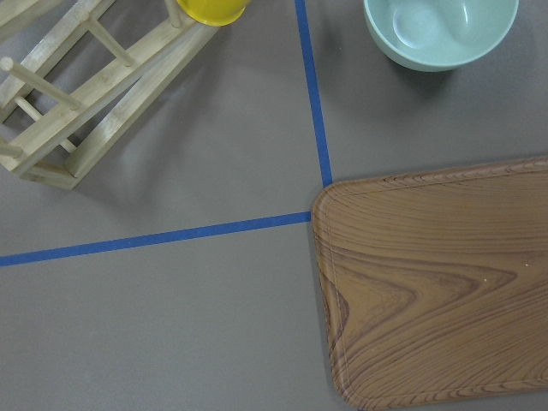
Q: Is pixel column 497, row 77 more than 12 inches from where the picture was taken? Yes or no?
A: yes
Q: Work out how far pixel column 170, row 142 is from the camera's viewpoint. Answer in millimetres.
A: Close to 405 millimetres.
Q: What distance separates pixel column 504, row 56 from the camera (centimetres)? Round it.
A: The camera is 40 centimetres from pixel column 504, row 56.
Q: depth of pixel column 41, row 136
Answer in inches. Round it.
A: Estimated at 12 inches.
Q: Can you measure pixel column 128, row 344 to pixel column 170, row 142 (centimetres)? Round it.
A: Estimated: 21 centimetres.
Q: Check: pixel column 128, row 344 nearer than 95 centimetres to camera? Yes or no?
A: yes
